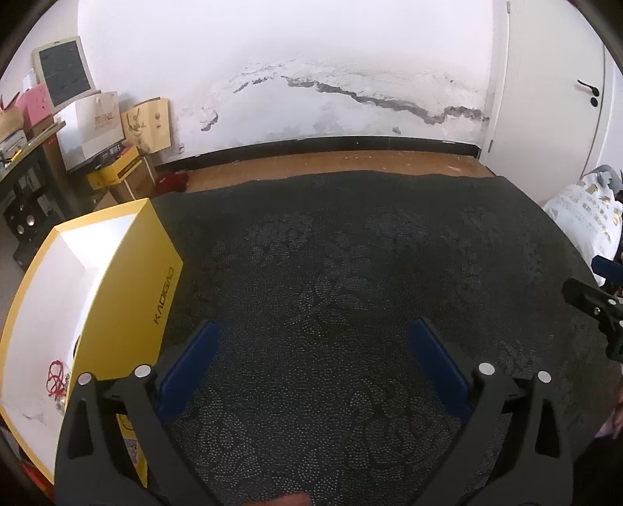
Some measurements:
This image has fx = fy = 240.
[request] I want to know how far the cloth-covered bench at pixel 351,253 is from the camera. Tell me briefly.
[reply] From the viewpoint of this photo, the cloth-covered bench at pixel 351,253 is 28.6cm away.
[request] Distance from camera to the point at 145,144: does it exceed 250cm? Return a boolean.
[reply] false
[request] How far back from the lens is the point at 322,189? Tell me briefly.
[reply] The distance between the lens and the point at 322,189 is 38.4cm.
